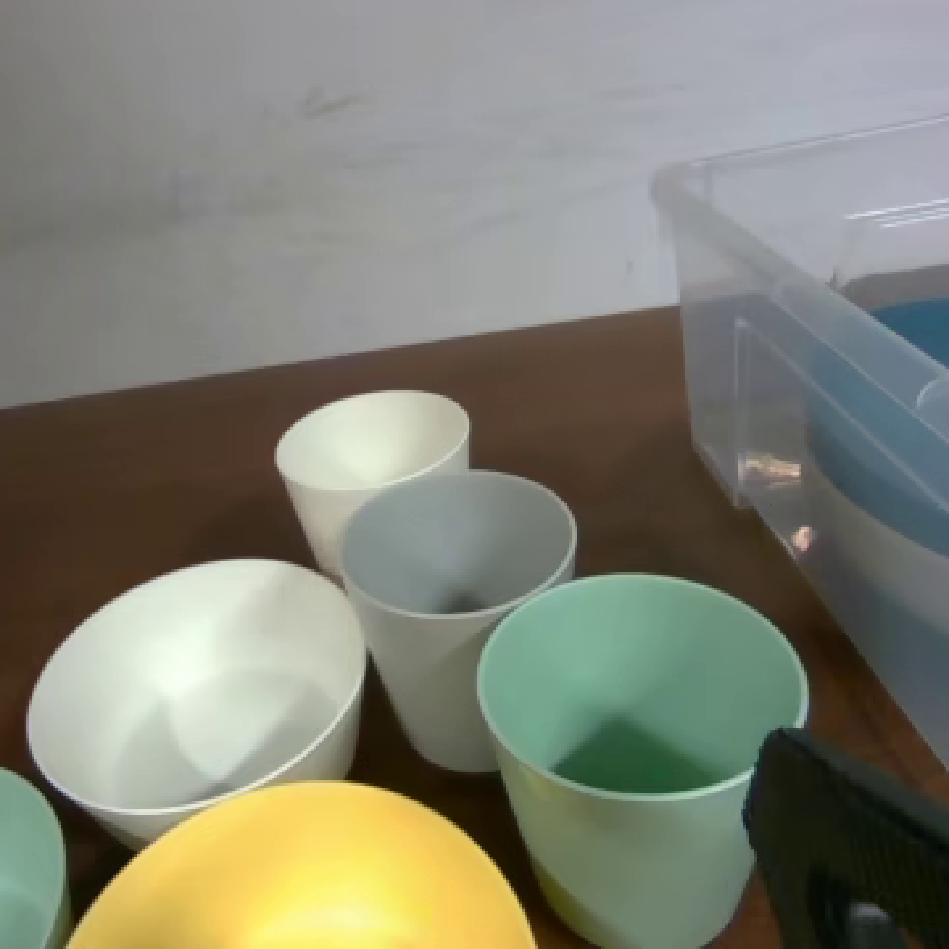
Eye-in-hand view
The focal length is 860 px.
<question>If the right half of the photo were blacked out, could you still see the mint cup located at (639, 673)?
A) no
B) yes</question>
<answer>A)</answer>
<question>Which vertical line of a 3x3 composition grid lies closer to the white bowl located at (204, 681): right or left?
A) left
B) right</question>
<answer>A)</answer>
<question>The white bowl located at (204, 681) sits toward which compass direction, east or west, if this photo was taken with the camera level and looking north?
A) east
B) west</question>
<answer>B)</answer>
